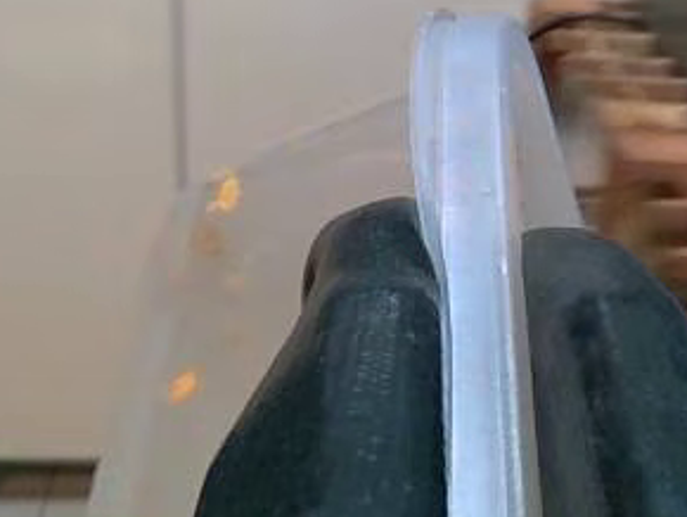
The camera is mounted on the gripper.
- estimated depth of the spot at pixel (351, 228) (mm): 89
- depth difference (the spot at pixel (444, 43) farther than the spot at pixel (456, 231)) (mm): 24
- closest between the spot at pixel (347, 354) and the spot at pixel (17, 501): spot at pixel (347, 354)
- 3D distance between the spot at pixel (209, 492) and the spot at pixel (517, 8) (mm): 734
